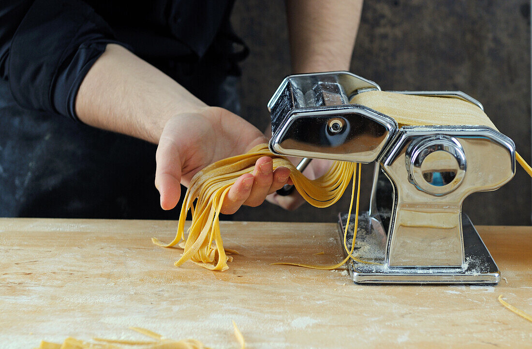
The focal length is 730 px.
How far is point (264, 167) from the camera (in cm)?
62.3
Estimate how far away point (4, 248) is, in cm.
67.3
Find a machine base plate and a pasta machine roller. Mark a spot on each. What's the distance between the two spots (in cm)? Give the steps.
Machine base plate: pixel (424, 274), depth ≈ 60.6 cm
Pasta machine roller: pixel (400, 178), depth ≈ 59.3 cm
Gap in the image plane ≈ 8.3 cm
Depth gap = 60.6 − 59.3 = 1.3 cm
Straight-line distance = √(gap in the image plane² + depth gap²) = √(8.3² + 1.3²) = 8.4 cm
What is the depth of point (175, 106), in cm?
73.4
